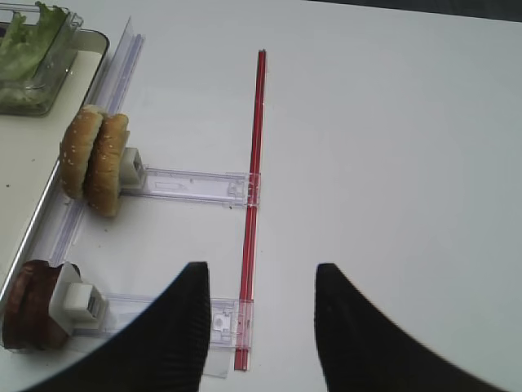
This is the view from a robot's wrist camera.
Looking through the camera, the tray @ [29, 139] is about 0.415 metres away.
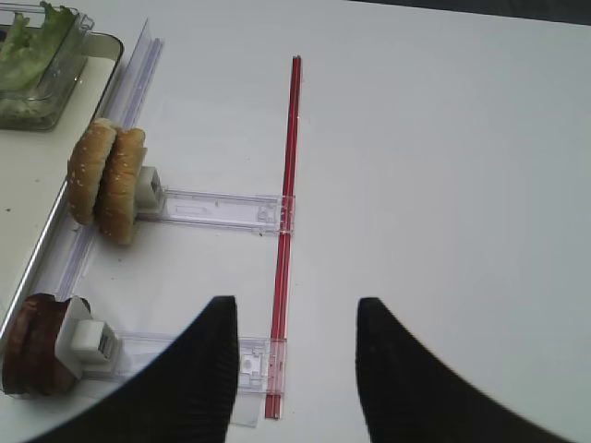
Looking through the camera, the tray @ [33, 161] is about 0.411 metres away.
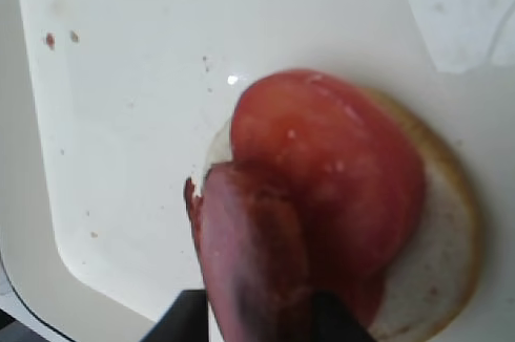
Looking through the camera, the tomato slice @ [305, 124] is about 0.125 metres away.
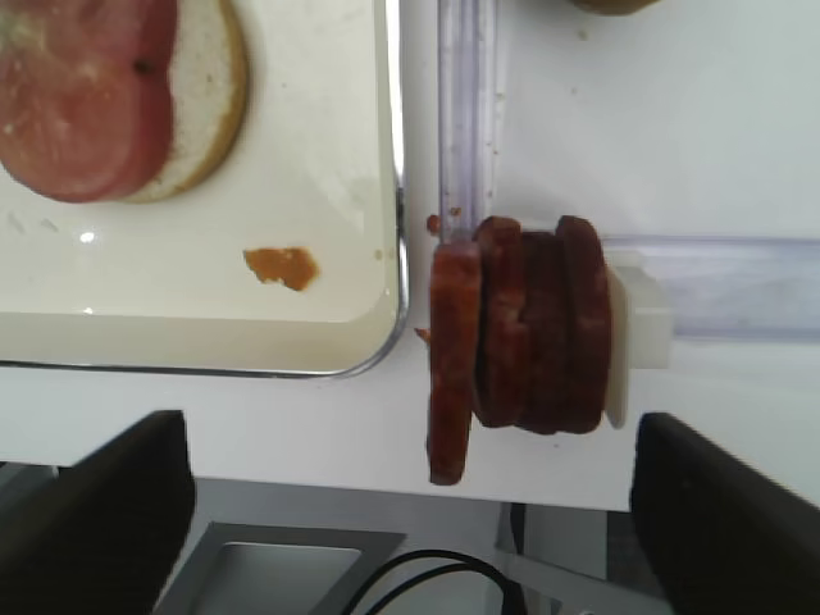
Looking through the camera, the tray @ [112, 285] is about 0.231 metres away.
